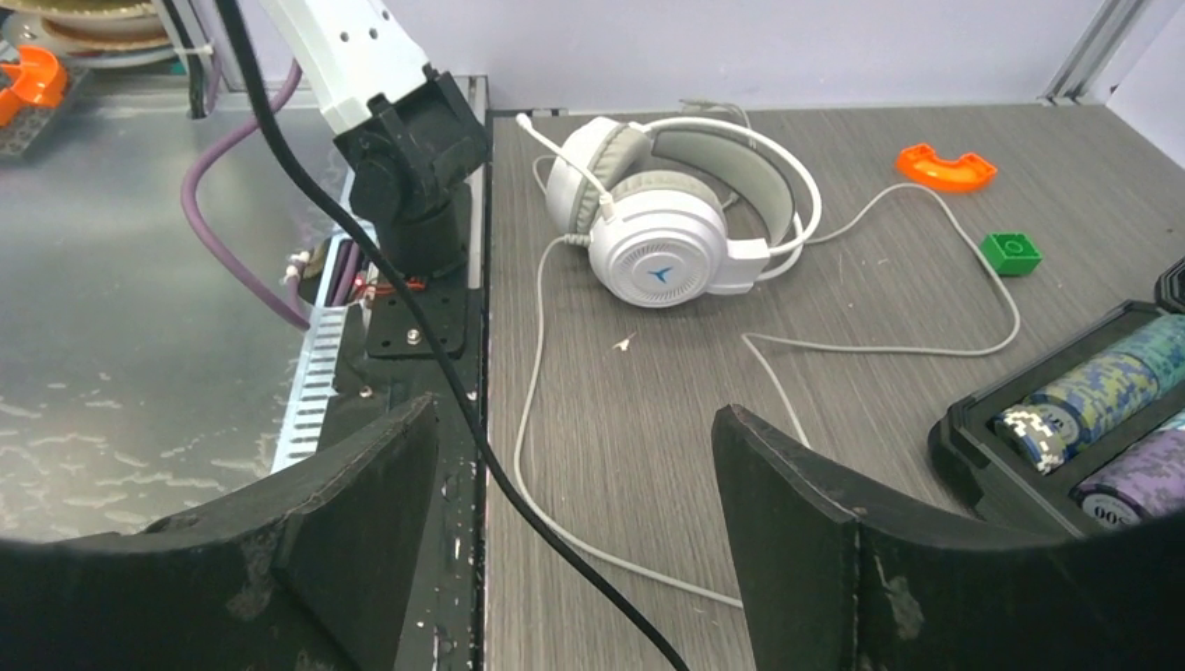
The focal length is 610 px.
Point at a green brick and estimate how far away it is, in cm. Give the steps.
Pixel: (1009, 250)
Edges: (990, 233), (1028, 272)
Size in the image = √((1028 − 990)² + (272 − 233)²) = 54 px
Physical size ≈ 4.3 cm
Distance from the camera = focal length × physical size ÷ size in the image = 610 × 4.3 ÷ 54 = 48.6 cm
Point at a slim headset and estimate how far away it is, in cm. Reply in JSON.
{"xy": [647, 220], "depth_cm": 40.1}
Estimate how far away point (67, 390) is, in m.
0.407
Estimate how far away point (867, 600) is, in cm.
7.0
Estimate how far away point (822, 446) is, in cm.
39.7
